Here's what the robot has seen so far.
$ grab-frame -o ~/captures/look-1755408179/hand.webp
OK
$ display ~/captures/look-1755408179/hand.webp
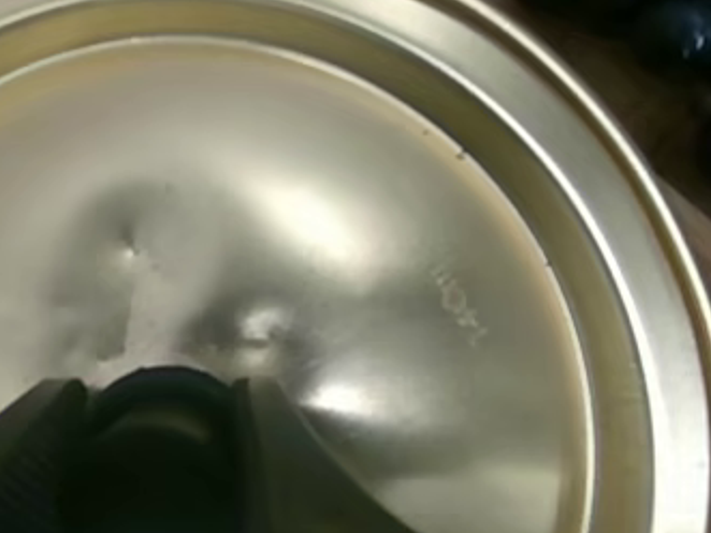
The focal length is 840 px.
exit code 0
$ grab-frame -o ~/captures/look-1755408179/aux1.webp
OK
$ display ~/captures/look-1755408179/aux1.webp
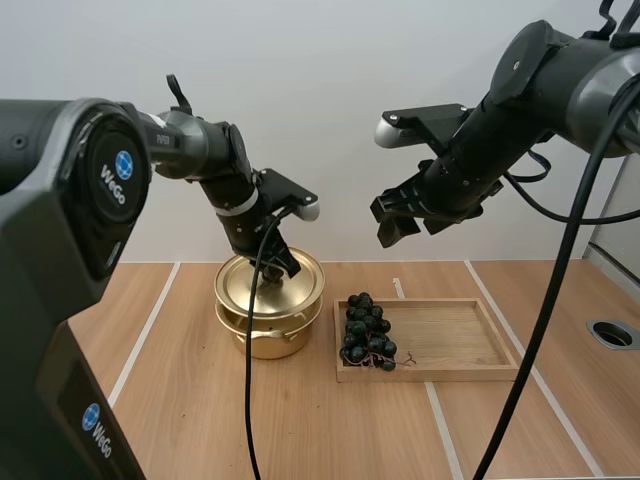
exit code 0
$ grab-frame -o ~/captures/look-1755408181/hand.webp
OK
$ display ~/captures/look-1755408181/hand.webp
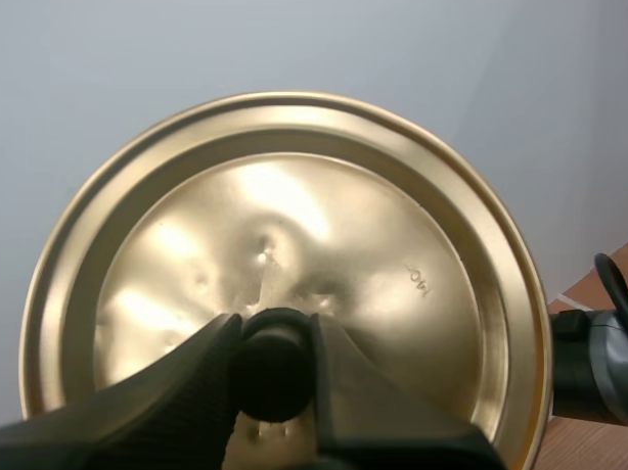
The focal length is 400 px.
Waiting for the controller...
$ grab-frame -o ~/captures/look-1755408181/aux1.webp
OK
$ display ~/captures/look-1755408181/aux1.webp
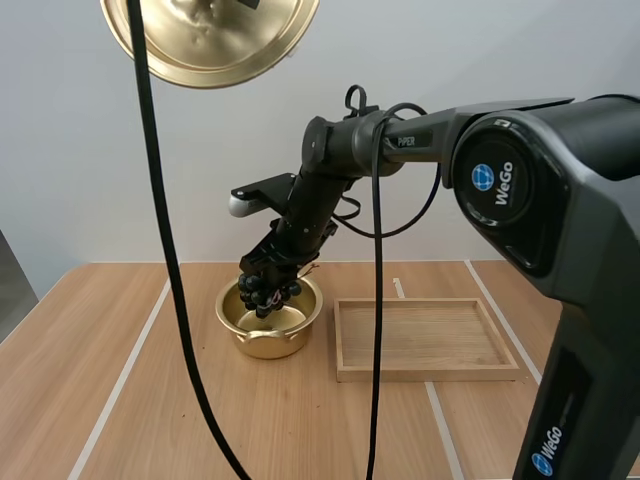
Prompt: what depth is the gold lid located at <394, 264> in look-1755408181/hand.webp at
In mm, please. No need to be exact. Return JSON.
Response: {"result_mm": 141}

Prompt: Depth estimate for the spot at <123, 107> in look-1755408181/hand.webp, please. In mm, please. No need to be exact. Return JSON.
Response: {"result_mm": 373}

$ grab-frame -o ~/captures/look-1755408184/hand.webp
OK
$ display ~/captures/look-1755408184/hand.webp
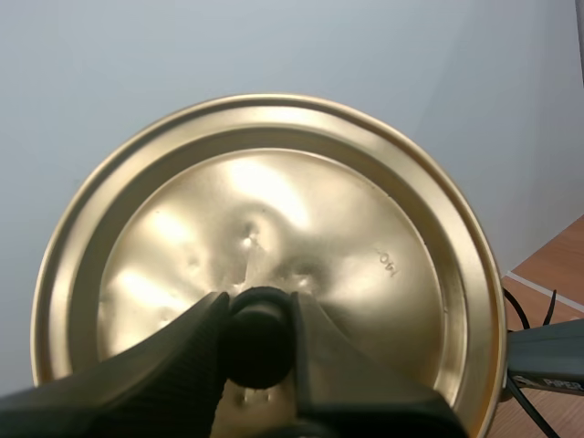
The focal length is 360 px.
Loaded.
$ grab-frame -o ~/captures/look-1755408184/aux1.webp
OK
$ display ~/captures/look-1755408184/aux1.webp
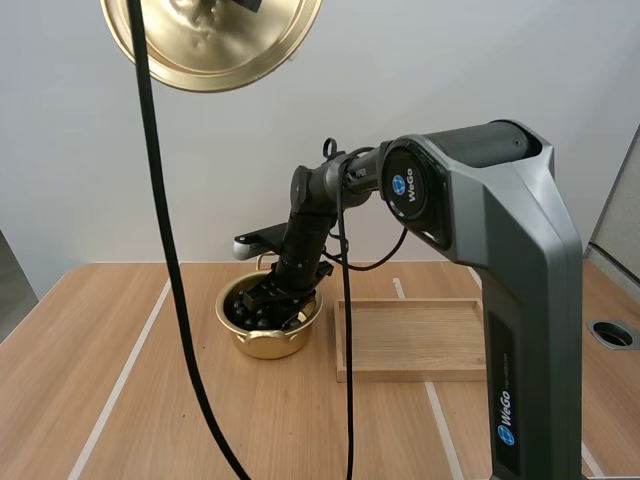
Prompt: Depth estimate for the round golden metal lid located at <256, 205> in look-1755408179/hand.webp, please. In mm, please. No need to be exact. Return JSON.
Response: {"result_mm": 144}

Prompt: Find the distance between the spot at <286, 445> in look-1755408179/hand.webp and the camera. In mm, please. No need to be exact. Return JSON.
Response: {"result_mm": 96}

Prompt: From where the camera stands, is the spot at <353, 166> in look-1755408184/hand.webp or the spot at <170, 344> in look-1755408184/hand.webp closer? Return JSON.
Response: {"result": "spot at <170, 344> in look-1755408184/hand.webp"}

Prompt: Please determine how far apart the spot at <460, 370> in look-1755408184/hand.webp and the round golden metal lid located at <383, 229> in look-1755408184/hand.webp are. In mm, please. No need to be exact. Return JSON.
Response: {"result_mm": 59}

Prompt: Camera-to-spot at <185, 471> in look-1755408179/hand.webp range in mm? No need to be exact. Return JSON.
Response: {"result_mm": 109}

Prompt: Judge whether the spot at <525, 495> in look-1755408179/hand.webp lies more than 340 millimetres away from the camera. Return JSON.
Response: {"result": false}

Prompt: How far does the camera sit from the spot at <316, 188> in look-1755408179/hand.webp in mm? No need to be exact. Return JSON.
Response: {"result_mm": 145}

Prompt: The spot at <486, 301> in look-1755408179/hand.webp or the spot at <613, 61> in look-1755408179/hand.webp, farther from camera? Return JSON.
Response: {"result": "spot at <613, 61> in look-1755408179/hand.webp"}

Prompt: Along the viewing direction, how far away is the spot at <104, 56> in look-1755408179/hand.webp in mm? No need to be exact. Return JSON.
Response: {"result_mm": 140}

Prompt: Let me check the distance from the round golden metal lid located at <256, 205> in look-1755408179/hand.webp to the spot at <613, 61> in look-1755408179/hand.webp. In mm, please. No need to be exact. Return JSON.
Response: {"result_mm": 131}

